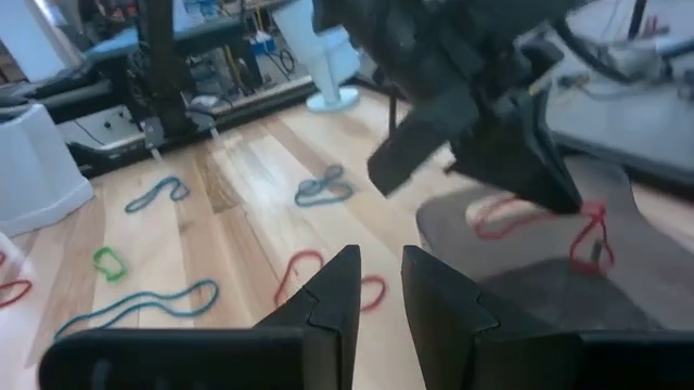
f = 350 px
### Could you work out the distance between point 638,126 and the bin located at 542,283 in m? Tell me briefly.
Somewhere around 2.41 m.

### Could you work out the distance between point 519,23 and point 191,94 in m? Tell me briefly.
Somewhere around 0.61 m.

### Could you work out the distance between point 635,118 and point 589,94 in m? Tell me briefly.
Somewhere around 0.47 m.

### Could you work out the distance between point 74,155 and point 628,35 in m? Tell me briefly.
Somewhere around 3.80 m.

### how much behind the bin located at 542,283 is point 191,94
Use m. Tell me briefly.
About 0.39 m further away.

### Which one is closer up, point 638,126 or point 589,94? Tell me briefly.
Point 638,126.

### Tell me the distance from the viewpoint to point 74,155. Use m. Tell me briefly.
Approximately 0.58 m.

### What depth does the camera see point 635,118 at in m? Tell me briefly.
Maybe 2.11 m.

